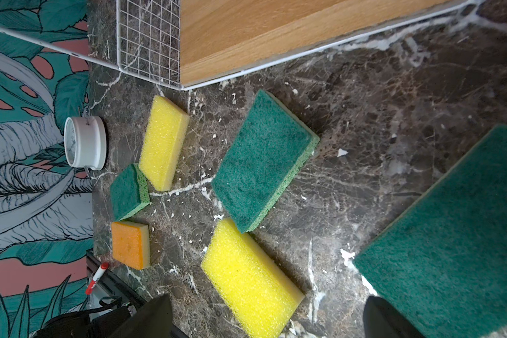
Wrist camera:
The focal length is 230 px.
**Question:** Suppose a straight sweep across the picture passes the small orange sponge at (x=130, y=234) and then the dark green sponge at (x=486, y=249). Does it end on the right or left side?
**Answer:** Right

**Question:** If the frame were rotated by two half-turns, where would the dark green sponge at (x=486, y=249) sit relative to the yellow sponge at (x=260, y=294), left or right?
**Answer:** Right

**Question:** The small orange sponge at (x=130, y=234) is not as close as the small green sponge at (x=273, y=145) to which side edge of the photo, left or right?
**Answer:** Right

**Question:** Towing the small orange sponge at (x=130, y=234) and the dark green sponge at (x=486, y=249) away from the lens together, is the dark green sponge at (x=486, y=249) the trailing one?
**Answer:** Yes

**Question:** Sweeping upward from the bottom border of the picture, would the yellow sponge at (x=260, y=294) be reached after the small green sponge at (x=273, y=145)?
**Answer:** No

